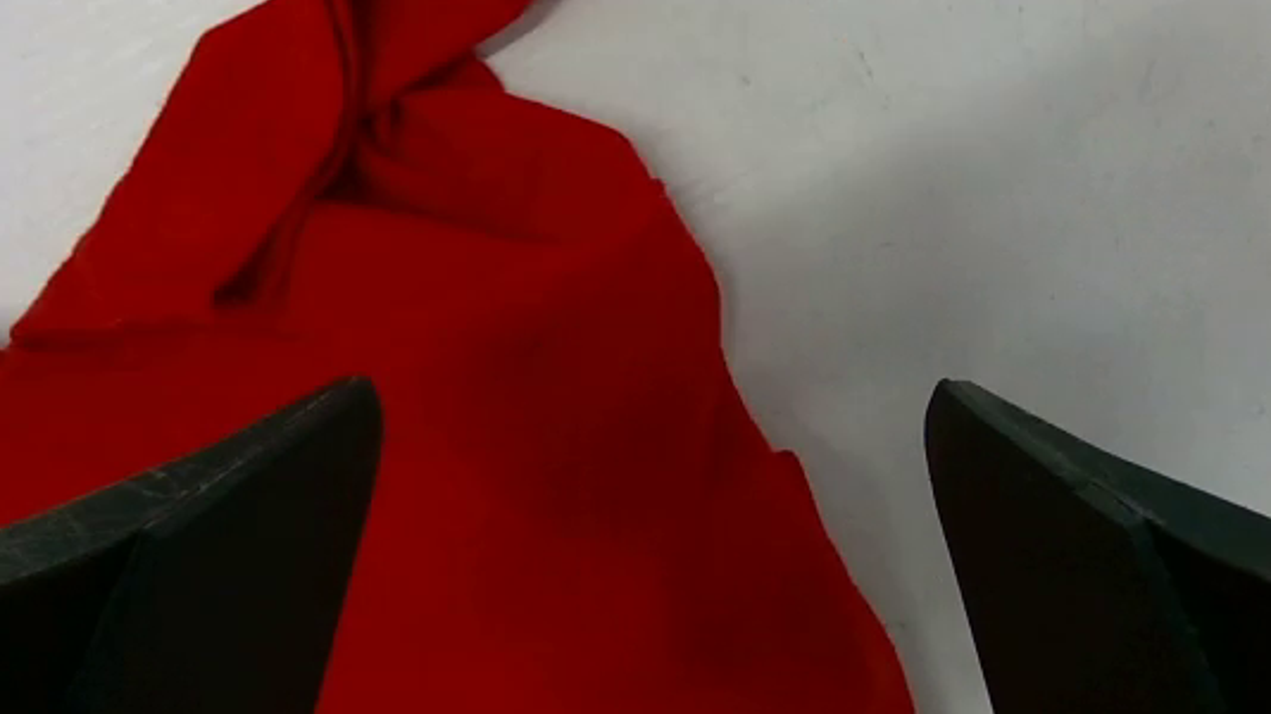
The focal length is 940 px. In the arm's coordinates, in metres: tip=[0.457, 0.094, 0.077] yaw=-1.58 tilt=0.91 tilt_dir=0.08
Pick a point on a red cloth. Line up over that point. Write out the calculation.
Red cloth: at (612, 639)
Where the gripper would land: (668, 363)
Error right in the image ≈ -0.011 m
Error up in the image ≈ -0.059 m
Image right, in the arm's axes = (cos(yaw), sin(yaw)) = (cos(-1.58), sin(-1.58)) = (-0.009, -1.000)
Image up, in the arm's axes = (-sin(yaw), cos(yaw)) = (1.000, -0.009)
Move = error right · image right + error up · image up = -0.011 · (-0.009, -1.000) + (-0.059) · (1.000, -0.009) = (-0.059, 0.012) m
Goal = tip + move = (0.457, 0.094) + (-0.059, 0.012) = (0.398, 0.106) m
Length of the move = √((-0.059)² + 0.012²) = 0.060 m
Already lined up (within 0.02 m)? 0.060 ≥ 0.02, so no
